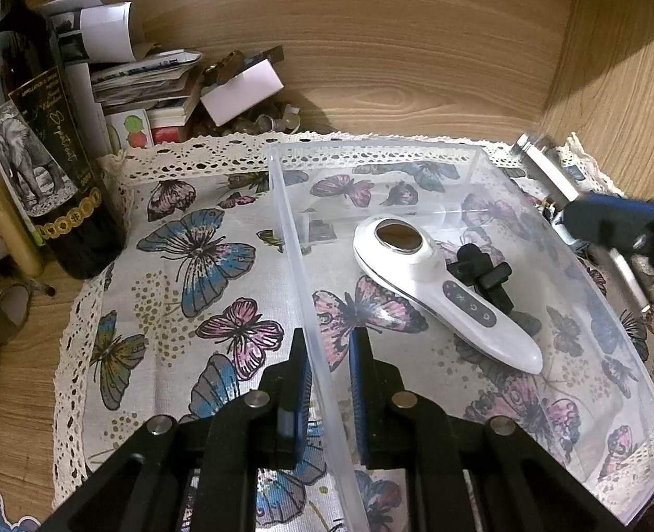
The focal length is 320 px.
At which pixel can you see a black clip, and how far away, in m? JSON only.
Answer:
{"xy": [484, 277], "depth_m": 0.206}

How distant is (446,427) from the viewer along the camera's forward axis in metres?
0.07

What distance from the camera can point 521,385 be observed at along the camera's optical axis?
0.17 m

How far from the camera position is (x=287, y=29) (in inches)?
10.75

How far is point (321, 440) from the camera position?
0.472 ft

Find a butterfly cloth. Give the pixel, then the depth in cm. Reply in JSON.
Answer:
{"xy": [207, 253], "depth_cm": 22.2}

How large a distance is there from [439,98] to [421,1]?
13.9cm

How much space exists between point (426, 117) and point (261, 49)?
0.769ft

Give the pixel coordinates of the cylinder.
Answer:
[535, 150]

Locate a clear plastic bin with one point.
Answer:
[559,303]

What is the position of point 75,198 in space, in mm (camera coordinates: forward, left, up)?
(170, 178, 46)

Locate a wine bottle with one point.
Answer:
(29, 130)

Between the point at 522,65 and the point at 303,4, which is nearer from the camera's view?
the point at 303,4

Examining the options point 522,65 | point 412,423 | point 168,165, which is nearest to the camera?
point 412,423

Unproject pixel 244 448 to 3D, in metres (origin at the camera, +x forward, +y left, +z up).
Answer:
(0.062, 0.019, -0.041)

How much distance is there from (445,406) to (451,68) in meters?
0.39

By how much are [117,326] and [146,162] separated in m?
0.14

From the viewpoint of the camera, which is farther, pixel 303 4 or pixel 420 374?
pixel 303 4

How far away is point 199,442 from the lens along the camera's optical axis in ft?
0.22

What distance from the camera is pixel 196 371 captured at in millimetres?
164

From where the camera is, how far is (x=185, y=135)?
240 mm

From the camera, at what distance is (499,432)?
0.06 metres
